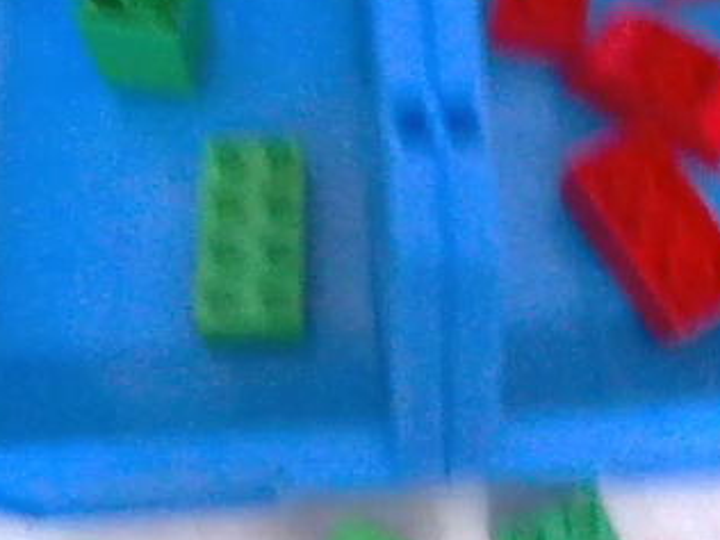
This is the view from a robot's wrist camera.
How far does the containers located at (422, 133) lie from the point of view of this shot? Answer in a sentence.
=> From where the picture was taken, the containers located at (422, 133) is about 19.0 centimeters away.
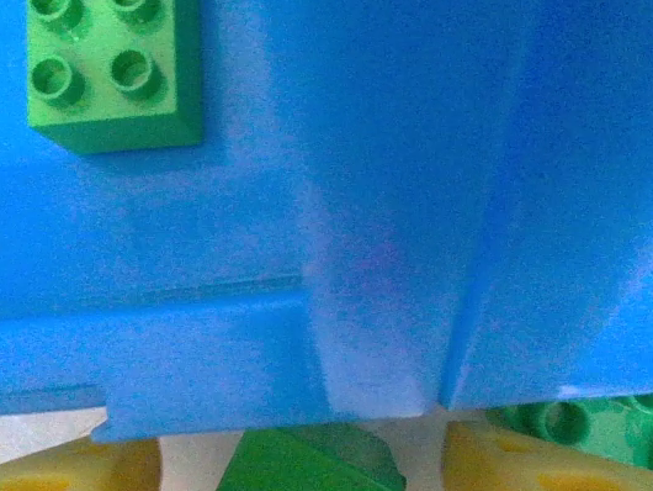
How far does point (354, 460) lie from the point of view of this shot? Answer in a sentence.
=> From where the picture was taken, point (354, 460) is about 8.2 centimeters away.
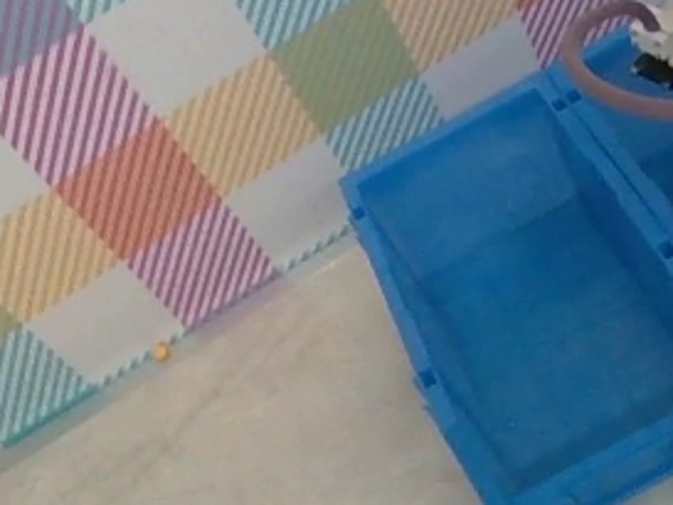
How far does point (652, 153) lie from the point of view of this shot? Answer in a sentence.
=> From where the picture was taken, point (652, 153) is about 66.5 centimeters away.
